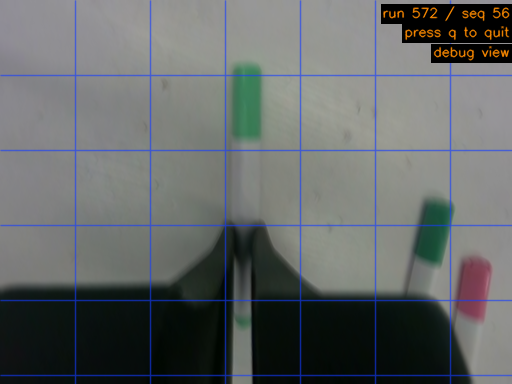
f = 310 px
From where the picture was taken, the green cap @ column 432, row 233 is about 152 mm away.
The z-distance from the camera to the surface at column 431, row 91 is 142 mm.
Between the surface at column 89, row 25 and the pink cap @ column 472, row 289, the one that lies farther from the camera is the pink cap @ column 472, row 289.
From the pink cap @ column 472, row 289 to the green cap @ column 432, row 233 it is 43 mm.
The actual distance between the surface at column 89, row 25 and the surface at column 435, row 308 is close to 151 mm.
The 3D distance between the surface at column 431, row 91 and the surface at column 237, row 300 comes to 145 mm.
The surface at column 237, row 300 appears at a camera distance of 40 mm.
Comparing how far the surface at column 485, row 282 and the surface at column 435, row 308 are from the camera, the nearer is the surface at column 435, row 308.
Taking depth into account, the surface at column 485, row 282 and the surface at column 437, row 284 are 22 mm apart.
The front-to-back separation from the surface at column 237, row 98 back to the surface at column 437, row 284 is 37 mm.
